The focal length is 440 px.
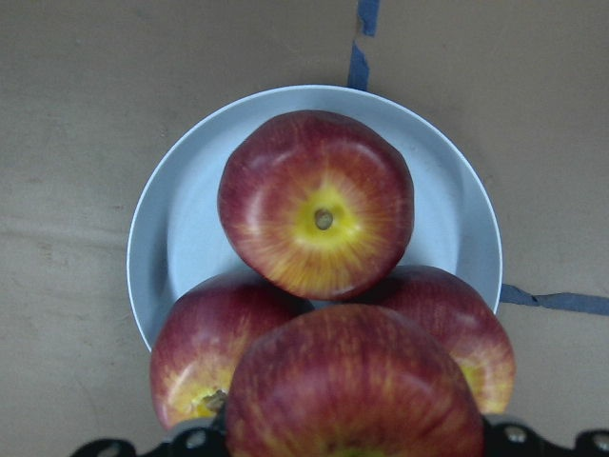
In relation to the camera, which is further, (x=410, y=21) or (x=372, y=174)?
(x=410, y=21)

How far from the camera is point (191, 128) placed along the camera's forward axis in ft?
0.72

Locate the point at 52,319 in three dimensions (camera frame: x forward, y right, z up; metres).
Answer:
(0.244, -0.140, -0.049)

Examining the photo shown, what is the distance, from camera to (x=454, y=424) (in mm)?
114

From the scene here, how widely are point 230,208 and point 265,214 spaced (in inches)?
0.58

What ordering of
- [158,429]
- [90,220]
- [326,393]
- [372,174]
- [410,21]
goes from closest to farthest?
[326,393], [372,174], [410,21], [90,220], [158,429]

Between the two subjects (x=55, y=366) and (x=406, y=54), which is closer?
(x=406, y=54)

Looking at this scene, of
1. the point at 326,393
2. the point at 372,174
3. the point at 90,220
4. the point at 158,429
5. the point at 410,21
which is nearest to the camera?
the point at 326,393

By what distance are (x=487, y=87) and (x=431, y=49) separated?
33 mm

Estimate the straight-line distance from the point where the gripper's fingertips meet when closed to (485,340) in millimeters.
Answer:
59

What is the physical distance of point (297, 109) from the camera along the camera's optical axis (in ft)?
0.65

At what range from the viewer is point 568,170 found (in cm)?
22.1

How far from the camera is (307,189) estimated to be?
6.09 inches

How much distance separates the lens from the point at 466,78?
0.21m

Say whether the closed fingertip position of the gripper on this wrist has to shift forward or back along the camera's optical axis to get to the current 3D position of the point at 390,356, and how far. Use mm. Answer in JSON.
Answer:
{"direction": "back", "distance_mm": 39}

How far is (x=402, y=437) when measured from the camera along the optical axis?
11.3 cm

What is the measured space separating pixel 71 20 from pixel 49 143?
0.198ft

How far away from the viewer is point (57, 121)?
0.722 ft

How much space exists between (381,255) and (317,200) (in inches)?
1.22

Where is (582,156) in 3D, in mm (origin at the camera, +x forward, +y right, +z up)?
(219, 138, 37)

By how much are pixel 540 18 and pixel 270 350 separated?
0.642 ft

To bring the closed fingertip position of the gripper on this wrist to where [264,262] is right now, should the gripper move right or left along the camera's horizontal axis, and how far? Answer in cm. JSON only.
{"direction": "left", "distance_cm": 2.8}

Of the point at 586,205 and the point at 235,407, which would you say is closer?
the point at 235,407

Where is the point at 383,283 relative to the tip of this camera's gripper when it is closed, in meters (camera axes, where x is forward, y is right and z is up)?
(0.024, 0.020, 0.036)

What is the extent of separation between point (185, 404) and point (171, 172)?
10.3 cm

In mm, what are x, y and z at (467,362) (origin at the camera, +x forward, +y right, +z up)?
(167, 61, -50)

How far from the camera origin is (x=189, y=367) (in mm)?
172
